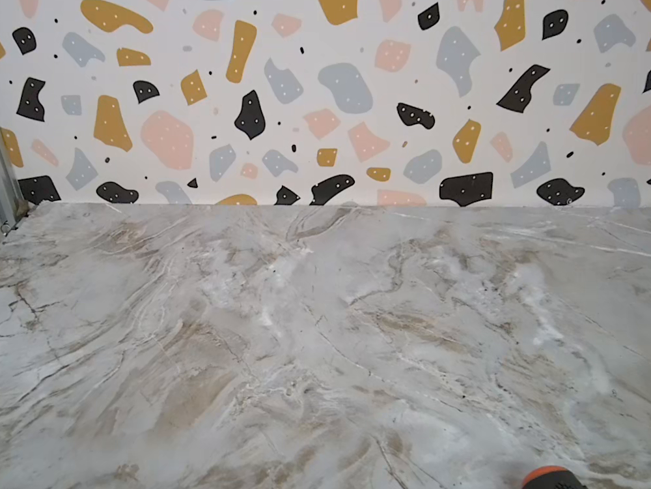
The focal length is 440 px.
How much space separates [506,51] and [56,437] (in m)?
0.494

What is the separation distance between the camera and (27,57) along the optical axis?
1.359ft

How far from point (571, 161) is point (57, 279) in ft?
1.756

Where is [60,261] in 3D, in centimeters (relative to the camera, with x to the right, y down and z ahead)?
(-24.5, 1.3, 36.8)

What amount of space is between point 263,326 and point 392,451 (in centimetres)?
12.5

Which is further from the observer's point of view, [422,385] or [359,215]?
[359,215]

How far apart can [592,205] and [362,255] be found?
1.008 ft

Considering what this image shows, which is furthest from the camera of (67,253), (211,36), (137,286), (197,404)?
(211,36)

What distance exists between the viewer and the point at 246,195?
514 millimetres

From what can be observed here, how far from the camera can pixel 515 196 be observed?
1.832ft

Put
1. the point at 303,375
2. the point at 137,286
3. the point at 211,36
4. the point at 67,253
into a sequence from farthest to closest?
the point at 211,36, the point at 67,253, the point at 137,286, the point at 303,375

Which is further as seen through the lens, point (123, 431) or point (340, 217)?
point (340, 217)

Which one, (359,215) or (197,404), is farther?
(359,215)

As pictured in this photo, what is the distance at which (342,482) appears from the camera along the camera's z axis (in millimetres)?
222

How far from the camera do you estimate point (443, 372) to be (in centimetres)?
29.9

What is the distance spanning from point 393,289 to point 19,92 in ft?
1.363

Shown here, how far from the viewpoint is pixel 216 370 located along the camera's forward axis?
0.911 ft

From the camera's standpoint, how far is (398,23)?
0.461m

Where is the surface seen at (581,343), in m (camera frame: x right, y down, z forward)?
(0.170, 0.067, 0.338)

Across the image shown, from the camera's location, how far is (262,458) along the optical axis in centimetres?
22.8

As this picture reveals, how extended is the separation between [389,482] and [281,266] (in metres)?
0.203

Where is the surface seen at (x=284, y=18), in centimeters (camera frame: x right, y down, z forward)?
(-4.4, -19.2, 44.3)

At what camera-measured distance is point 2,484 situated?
0.628 feet
